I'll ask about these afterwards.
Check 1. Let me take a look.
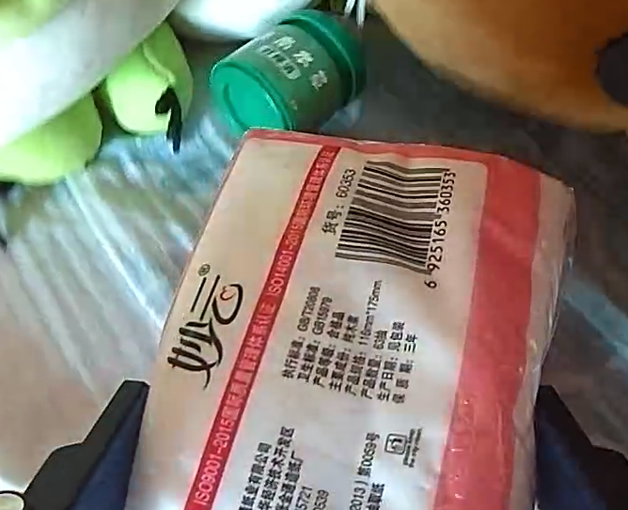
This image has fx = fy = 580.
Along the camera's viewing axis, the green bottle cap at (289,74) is 0.17 metres out.
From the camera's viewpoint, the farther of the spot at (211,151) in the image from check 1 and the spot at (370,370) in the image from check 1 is the spot at (211,151) in the image from check 1.
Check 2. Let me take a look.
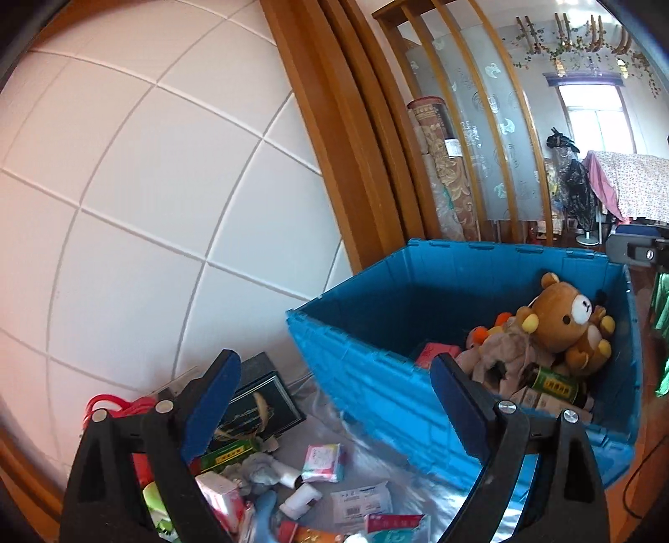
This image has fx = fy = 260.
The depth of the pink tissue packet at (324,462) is 0.41 metres.
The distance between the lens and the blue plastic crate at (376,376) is 0.29 metres.
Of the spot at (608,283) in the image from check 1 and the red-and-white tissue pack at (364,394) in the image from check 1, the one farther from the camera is the spot at (608,283) in the image from check 1.
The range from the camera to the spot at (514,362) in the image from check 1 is 0.10 metres.
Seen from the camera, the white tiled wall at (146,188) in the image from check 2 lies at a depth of 0.51 metres.
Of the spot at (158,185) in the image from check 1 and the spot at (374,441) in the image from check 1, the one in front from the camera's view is the spot at (374,441) in the image from check 1.
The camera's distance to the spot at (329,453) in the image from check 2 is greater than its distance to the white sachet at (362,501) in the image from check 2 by 0.10 metres.
